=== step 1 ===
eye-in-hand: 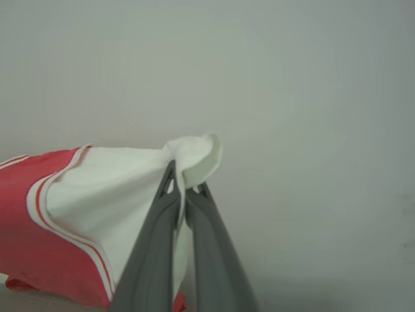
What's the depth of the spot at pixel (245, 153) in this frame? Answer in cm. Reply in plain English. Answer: The camera is separated from the spot at pixel (245, 153) by 30.7 cm.
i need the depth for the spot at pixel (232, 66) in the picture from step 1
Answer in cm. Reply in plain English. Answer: The camera depth at the spot at pixel (232, 66) in the picture from step 1 is 25.8 cm.
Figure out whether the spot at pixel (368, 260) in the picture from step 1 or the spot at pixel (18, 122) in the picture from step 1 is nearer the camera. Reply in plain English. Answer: Between the spot at pixel (18, 122) in the picture from step 1 and the spot at pixel (368, 260) in the picture from step 1, the one more in the foreground is the spot at pixel (18, 122) in the picture from step 1.
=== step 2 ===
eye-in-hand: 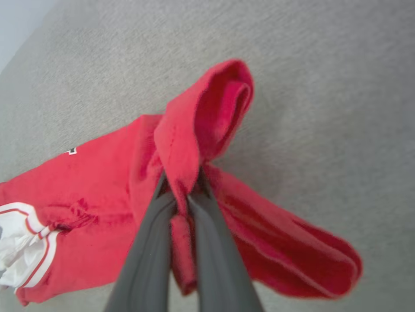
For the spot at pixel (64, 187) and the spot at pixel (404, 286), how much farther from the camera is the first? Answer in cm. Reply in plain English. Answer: The offset in depth of the spot at pixel (64, 187) relative to the spot at pixel (404, 286) is 9.3 cm.
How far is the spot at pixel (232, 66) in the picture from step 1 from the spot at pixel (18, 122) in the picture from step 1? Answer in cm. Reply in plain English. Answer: Going straight from the spot at pixel (232, 66) in the picture from step 1 to the spot at pixel (18, 122) in the picture from step 1 covers 32.4 cm.
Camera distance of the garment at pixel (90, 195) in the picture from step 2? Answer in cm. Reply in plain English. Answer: The garment at pixel (90, 195) in the picture from step 2 is at a depth of 21.0 cm.
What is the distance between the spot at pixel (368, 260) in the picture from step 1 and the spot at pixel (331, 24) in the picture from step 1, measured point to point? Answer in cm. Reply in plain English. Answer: The spot at pixel (331, 24) in the picture from step 1 lies at a distance from the spot at pixel (368, 260) in the picture from step 1 of about 39.3 cm.
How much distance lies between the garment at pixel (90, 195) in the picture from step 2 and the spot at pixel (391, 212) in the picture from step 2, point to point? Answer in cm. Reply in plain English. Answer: The distance from the garment at pixel (90, 195) in the picture from step 2 to the spot at pixel (391, 212) in the picture from step 2 is 24.6 cm.
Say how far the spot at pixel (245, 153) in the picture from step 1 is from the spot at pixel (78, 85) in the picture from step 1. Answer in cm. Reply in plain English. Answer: The spot at pixel (78, 85) in the picture from step 1 lies at a distance from the spot at pixel (245, 153) in the picture from step 1 of about 25.0 cm.
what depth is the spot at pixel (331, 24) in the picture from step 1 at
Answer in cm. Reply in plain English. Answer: Seen from the camera, the spot at pixel (331, 24) in the picture from step 1 lies at a depth of 24.3 cm.
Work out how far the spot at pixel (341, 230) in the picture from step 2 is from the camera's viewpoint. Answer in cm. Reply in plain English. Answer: The range from the camera to the spot at pixel (341, 230) in the picture from step 2 is 14.7 cm.
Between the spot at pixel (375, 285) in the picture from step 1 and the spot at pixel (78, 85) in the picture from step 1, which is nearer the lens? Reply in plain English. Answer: Out of the spot at pixel (78, 85) in the picture from step 1 and the spot at pixel (375, 285) in the picture from step 1, closest to the camera is the spot at pixel (78, 85) in the picture from step 1.
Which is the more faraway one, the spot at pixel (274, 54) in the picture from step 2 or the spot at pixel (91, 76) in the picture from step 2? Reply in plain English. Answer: Looking at the spot at pixel (274, 54) in the picture from step 2 and the spot at pixel (91, 76) in the picture from step 2, the one further back is the spot at pixel (91, 76) in the picture from step 2.
